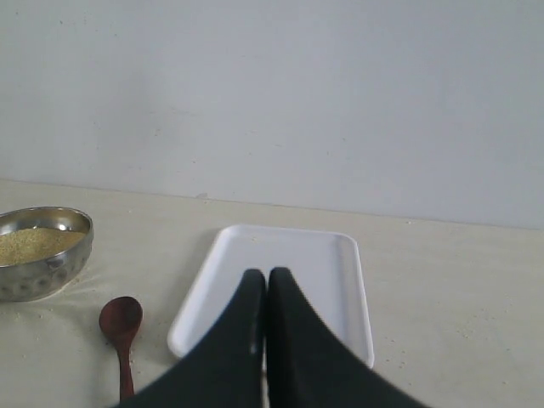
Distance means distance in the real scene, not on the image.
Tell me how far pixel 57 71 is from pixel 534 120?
709 mm

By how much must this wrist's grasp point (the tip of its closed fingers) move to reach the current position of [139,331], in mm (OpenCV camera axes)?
(-130, 114, 304)

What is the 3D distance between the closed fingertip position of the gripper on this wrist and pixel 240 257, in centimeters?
44.1

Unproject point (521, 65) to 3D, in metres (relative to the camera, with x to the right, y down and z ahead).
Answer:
(0.330, -0.158, 0.555)

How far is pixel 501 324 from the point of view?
17.78 inches

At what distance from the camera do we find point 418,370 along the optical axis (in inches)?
15.27

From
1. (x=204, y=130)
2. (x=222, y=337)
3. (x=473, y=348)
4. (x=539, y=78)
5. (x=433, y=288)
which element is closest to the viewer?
(x=222, y=337)

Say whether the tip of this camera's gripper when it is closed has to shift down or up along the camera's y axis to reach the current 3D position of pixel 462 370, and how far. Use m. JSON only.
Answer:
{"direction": "down", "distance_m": 0.138}

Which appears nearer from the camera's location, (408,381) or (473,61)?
(408,381)

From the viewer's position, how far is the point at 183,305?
1.473 ft

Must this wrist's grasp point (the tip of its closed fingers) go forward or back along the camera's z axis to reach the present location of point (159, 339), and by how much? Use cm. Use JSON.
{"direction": "forward", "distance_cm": 29.3}

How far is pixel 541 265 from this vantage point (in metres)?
0.56

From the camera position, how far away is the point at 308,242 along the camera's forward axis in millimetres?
595

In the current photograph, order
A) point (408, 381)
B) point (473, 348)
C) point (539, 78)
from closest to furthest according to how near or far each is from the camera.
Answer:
point (408, 381), point (473, 348), point (539, 78)

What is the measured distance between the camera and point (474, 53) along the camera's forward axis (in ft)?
1.83

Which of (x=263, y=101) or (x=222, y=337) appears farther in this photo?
(x=263, y=101)

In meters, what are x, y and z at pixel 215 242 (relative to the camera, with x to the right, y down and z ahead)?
(-0.074, 0.077, 0.569)

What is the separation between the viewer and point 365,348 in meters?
0.40

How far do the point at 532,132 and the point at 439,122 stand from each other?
12.5 cm

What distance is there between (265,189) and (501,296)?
367 millimetres

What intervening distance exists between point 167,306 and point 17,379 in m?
0.15

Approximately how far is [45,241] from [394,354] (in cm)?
41.1

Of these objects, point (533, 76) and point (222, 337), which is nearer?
point (222, 337)

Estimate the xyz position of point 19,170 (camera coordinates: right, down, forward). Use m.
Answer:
(-0.450, -0.028, 0.762)

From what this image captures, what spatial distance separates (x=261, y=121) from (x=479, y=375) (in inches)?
16.92

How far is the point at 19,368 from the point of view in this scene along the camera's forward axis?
1.233 ft

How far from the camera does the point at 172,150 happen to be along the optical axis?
695 mm
